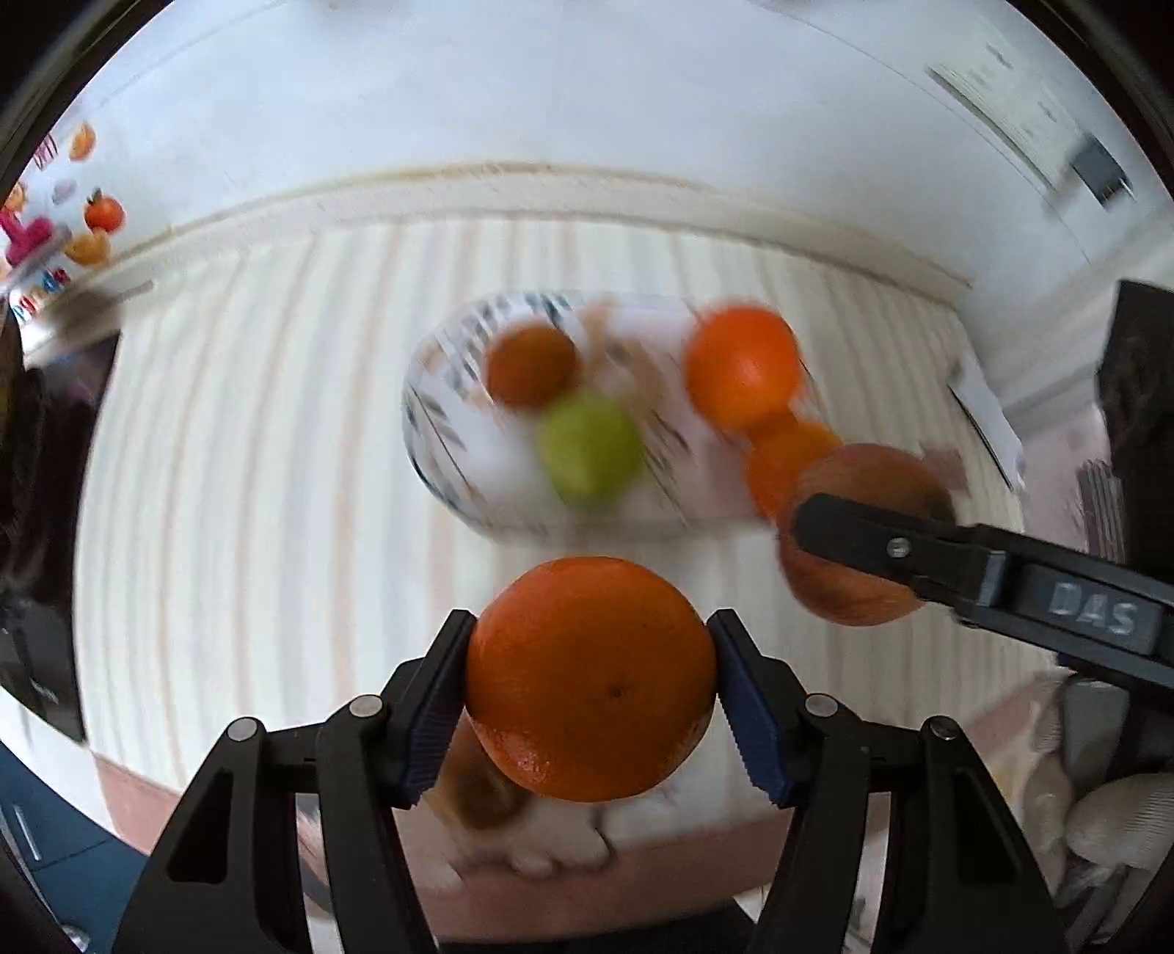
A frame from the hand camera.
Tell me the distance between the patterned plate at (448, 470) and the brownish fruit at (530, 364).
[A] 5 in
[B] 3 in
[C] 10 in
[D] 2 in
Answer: B
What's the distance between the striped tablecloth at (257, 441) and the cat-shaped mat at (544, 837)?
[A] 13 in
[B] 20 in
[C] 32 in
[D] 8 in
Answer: A
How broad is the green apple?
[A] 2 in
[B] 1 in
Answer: A
